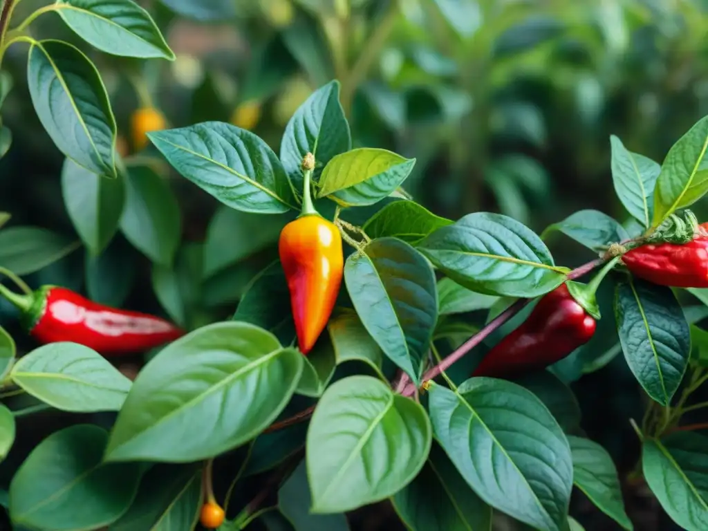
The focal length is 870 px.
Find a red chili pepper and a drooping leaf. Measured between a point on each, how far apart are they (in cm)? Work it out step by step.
Red chili pepper: pixel (540, 336), depth ≈ 30.4 cm
Drooping leaf: pixel (205, 395), depth ≈ 26.0 cm
Gap in the image plane ≈ 11.0 cm
Depth gap = 30.4 - 26.0 = 4.4 cm
Straight-line distance = √(gap in the image plane² + depth gap²) = √(11.0² + 4.4²) = 11.8 cm
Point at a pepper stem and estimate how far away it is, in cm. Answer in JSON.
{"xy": [308, 186], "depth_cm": 29.8}
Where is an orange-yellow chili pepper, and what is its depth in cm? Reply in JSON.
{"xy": [311, 267], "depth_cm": 28.8}
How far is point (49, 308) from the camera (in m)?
0.35
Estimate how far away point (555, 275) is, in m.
0.29
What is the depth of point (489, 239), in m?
0.29
